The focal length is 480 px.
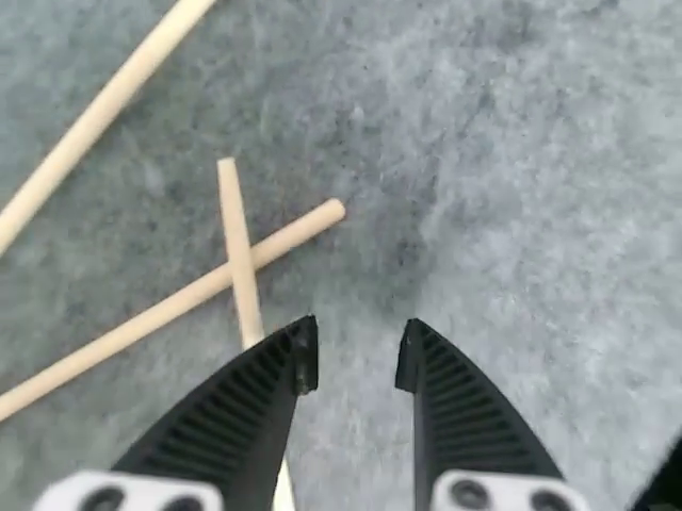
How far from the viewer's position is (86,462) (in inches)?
5.39

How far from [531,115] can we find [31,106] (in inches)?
5.00

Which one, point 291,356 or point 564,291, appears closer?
point 291,356

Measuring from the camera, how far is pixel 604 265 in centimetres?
13.1

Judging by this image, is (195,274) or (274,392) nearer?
(274,392)

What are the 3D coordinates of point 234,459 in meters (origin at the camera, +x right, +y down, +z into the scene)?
(-0.020, 0.036, 0.084)

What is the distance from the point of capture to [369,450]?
0.139 m

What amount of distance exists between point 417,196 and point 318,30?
0.048m

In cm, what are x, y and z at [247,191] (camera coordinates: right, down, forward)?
(-2.7, -1.7, 12.5)

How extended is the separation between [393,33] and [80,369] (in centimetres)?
12.2

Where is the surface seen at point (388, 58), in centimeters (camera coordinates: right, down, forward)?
(0.9, -5.0, 12.1)

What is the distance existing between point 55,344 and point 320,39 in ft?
0.352

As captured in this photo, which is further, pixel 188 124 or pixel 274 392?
pixel 188 124

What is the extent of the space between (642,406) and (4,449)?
0.183 meters

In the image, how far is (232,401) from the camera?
9.6 centimetres

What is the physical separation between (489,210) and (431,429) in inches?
2.46

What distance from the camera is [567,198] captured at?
12.8 centimetres

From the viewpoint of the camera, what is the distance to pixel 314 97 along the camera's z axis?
122 mm

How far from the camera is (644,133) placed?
0.413 feet

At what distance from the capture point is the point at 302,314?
132 mm

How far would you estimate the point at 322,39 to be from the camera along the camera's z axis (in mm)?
120
